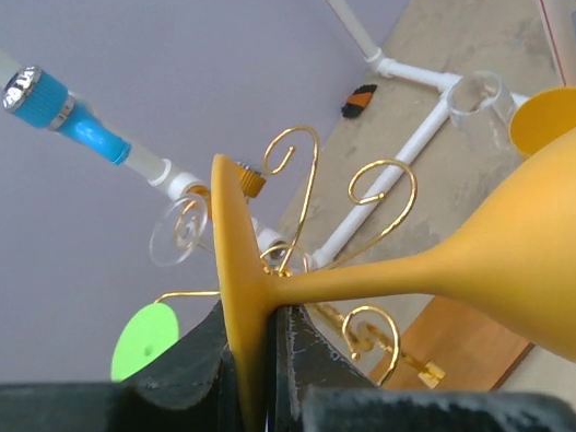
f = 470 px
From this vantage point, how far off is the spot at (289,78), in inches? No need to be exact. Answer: Estimated at 31 in.
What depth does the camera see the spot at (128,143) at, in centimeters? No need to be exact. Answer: I'd say 35 cm.
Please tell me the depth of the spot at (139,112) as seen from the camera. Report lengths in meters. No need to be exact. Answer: I'd say 0.65 m.
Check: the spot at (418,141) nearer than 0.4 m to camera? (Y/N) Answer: N
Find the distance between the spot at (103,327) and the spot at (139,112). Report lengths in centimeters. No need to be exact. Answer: About 31 cm.
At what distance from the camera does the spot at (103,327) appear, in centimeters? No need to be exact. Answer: Its depth is about 69 cm.
